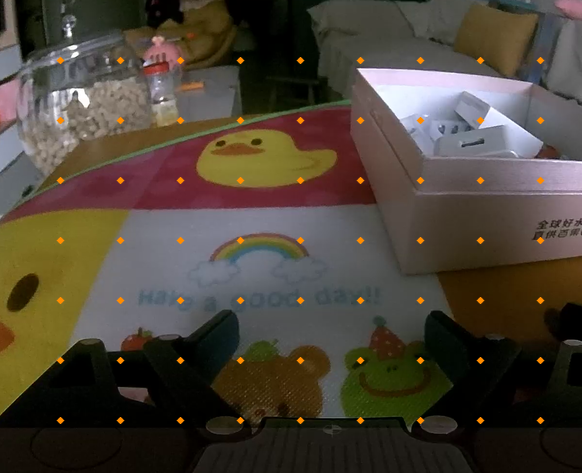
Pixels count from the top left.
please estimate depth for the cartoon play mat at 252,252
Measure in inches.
8.2

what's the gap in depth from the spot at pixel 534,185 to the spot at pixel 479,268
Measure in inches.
1.3

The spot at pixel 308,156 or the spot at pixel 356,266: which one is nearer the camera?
spot at pixel 356,266

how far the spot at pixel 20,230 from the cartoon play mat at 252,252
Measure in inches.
8.0

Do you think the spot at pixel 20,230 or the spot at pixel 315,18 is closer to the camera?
spot at pixel 20,230

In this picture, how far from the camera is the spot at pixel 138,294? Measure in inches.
7.3

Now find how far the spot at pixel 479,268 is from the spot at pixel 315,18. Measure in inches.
80.2

